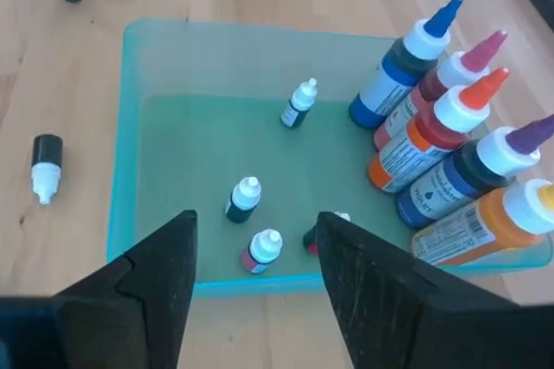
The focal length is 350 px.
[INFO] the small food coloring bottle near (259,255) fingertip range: 104 millimeters.
